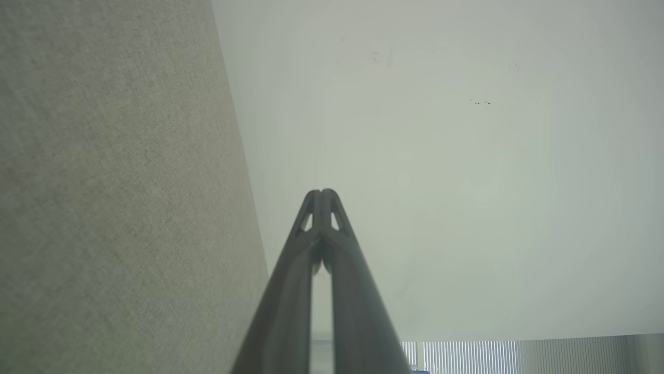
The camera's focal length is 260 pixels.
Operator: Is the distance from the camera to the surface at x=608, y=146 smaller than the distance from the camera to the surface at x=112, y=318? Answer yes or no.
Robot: No.
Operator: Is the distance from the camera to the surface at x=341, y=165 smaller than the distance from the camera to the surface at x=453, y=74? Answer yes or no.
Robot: No.
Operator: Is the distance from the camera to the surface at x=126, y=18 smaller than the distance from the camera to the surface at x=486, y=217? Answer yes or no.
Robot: Yes.
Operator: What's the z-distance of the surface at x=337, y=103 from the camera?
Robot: In camera coordinates, the surface at x=337, y=103 has a depth of 56.6 centimetres.
